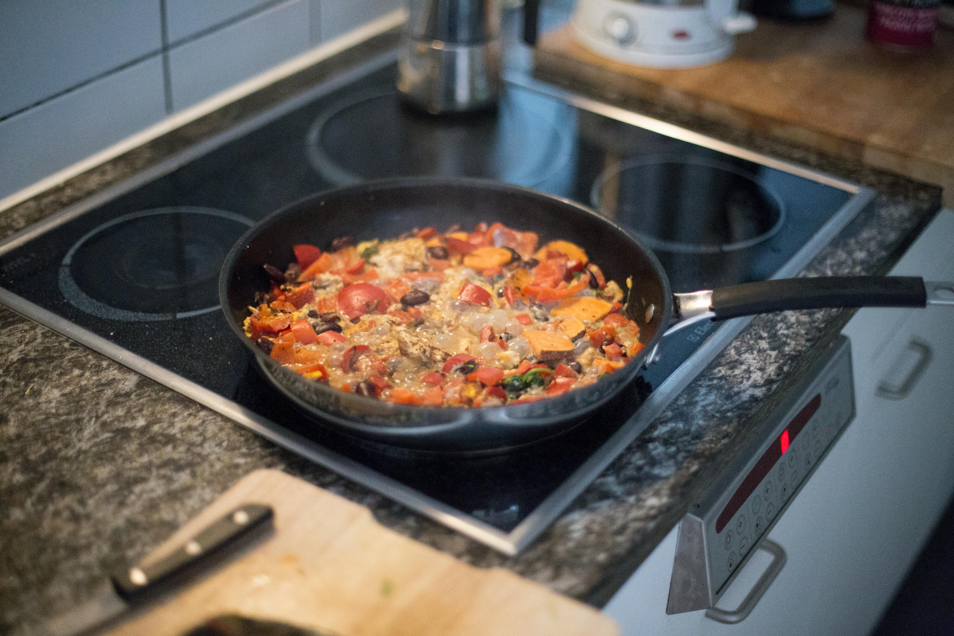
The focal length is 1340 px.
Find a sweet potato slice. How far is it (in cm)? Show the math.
Pixel: (583, 308)
Endpoints: (551, 311), (612, 308)
Span in the image = √((612 − 551)² + (311 − 308)²) = 61 px
True span ≈ 3.9 cm
Distance = focal length × true span / span in the image = 1340 × 3.9 / 61 = 85.7 cm
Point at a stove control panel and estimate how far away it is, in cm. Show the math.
Pixel: (761, 483)
Endpoints: (668, 612), (849, 343)
Span in the image = √((849 − 668)² + (612 − 343)²) = 324 px
True span ≈ 19.9 cm
Distance = focal length × true span / span in the image = 1340 × 19.9 / 324 = 82.3 cm
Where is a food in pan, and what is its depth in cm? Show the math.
Pixel: (445, 318)
Endpoints: (250, 315), (636, 326)
Span in the image = √((636 − 250)² + (326 − 315)²) = 386 px
True span ≈ 24.0 cm
Distance = focal length × true span / span in the image = 1340 × 24.0 / 386 = 83.3 cm
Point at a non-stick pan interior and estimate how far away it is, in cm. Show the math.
Pixel: (442, 212)
Endpoints: (224, 269), (667, 315)
Span in the image = √((667 − 224)² + (315 − 269)²) = 445 px
True span ≈ 28.6 cm
Distance = focal length × true span / span in the image = 1340 × 28.6 / 445 = 86.1 cm
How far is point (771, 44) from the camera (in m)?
1.200
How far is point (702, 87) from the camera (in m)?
1.113
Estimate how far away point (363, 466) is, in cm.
74.0
